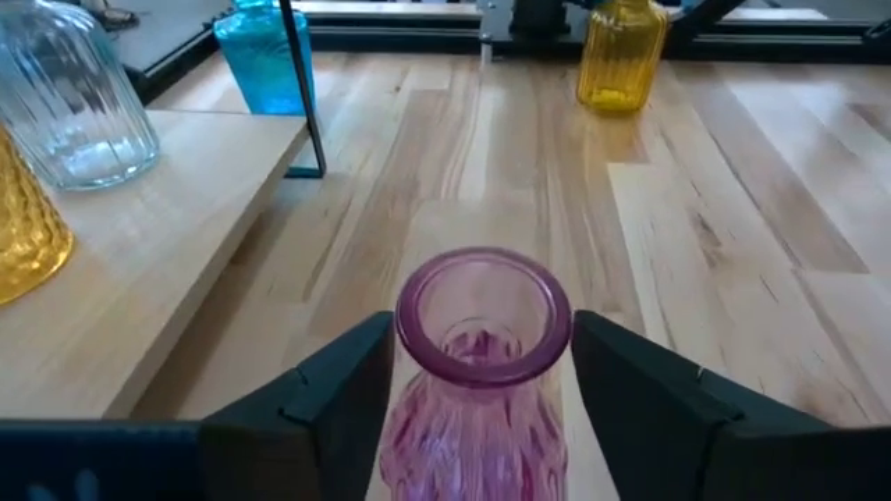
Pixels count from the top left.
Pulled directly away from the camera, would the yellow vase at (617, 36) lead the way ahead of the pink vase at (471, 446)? yes
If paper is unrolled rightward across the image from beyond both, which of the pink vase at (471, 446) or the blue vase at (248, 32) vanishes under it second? the pink vase
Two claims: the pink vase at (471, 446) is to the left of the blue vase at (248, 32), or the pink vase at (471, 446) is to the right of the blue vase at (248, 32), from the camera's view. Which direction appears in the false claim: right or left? left
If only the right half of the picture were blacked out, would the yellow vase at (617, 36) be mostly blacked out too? yes
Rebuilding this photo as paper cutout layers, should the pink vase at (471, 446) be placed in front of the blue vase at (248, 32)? yes
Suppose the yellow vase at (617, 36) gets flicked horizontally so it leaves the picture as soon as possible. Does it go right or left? right
